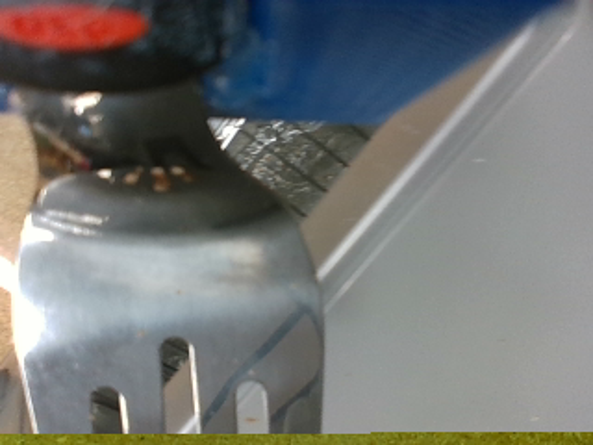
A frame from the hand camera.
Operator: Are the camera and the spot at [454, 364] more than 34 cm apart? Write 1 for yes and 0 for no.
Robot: 0
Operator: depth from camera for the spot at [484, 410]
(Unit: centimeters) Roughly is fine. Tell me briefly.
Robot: 23 cm, roughly.
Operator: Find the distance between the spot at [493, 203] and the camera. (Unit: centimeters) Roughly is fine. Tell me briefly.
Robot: Roughly 19 cm.
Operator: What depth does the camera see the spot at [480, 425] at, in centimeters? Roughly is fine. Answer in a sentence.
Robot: I'd say 24 cm.
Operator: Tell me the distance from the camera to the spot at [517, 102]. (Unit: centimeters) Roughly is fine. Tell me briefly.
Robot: 18 cm.
